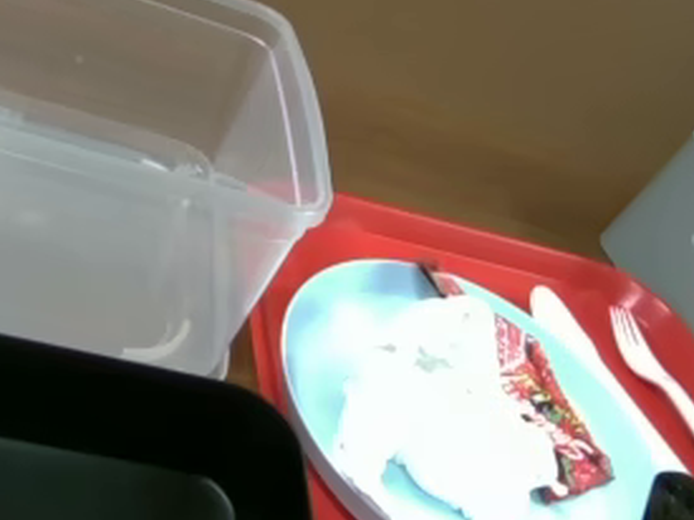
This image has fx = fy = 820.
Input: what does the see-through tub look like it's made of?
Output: clear plastic
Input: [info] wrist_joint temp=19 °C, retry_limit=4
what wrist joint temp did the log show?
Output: 19 °c
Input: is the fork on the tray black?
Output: no, the fork is white
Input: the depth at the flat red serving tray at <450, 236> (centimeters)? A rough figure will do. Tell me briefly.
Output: It's 51 cm away.
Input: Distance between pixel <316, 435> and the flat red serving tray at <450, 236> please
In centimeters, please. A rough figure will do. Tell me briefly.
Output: roughly 20 cm
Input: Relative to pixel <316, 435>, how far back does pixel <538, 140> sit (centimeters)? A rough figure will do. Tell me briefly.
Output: 37 cm.
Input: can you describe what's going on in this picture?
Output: a red tray holds a light blue plate with a crumpled white item and a red printed wrapper on it, and a white knife and fork lie beside the plate. a see-through tub stands next to the tray on a brown wooden-looking surface. something black fills the lower left corner, and there's a grey object at the right edge.
